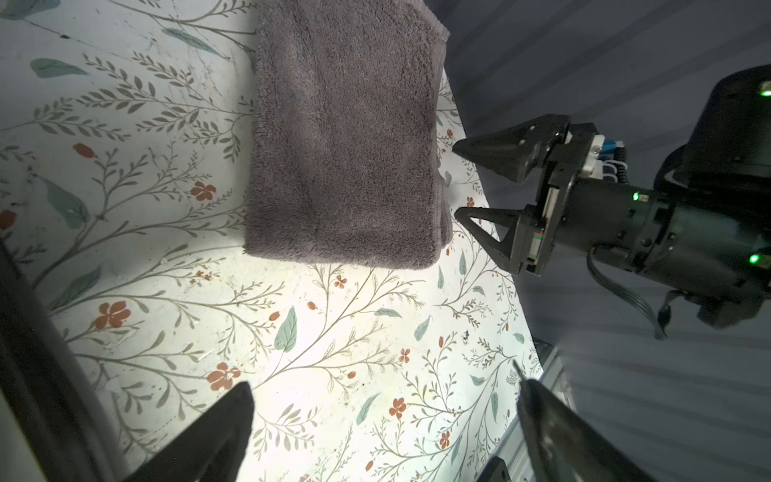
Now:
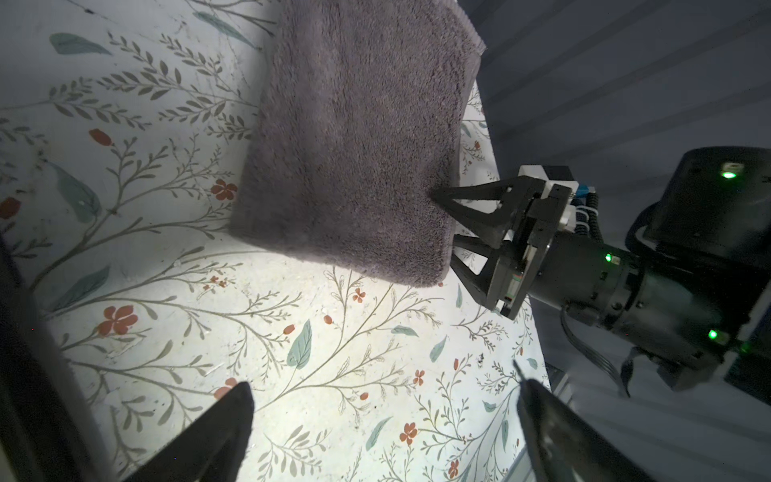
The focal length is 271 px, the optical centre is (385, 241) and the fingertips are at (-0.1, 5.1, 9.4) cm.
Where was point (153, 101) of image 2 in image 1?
[131, 114]
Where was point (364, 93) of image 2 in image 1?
[342, 104]
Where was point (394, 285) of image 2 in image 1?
[375, 270]
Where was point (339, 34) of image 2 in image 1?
[312, 55]
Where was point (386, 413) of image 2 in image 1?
[374, 390]
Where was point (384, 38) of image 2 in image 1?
[353, 48]
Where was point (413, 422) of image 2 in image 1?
[402, 397]
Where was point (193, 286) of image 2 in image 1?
[180, 281]
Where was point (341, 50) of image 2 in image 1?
[317, 69]
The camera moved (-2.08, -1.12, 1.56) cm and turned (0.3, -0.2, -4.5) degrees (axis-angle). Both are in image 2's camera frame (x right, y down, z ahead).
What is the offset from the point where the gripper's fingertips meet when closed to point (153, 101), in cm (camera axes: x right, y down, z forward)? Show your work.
In image 1: (131, 114)
Lens distortion: small
Corrected for the turn = (131, 114) rotated by (-0.3, 0.2, 4.5) degrees = (144, 97)
Parallax in x = 144 - 153 = -9 px, too small to triangulate
Depth by eye ~ 16.7 cm
Right of the camera ~ -14.4 cm
Down from the camera ~ -8.1 cm
From the fingertips = (right, down, depth) - fingertips = (-14.4, -8.1, 16.7) - (-0.1, 5.1, 9.4) = (-14.3, -13.2, 7.3) cm
Between the fingers? no
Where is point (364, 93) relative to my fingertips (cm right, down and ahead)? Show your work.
In image 1: (342, 104)
Lens distortion: small, but non-square pixels can throw off triangulation
Depth by eye ~ 23.1 cm
Right of the camera ~ -1.8 cm
Down from the camera ~ -11.8 cm
From the fingertips = (right, down, depth) - fingertips = (-1.8, -11.8, 23.1) - (-0.1, 5.1, 9.4) = (-1.7, -16.9, 13.7) cm
Between the fingers? no
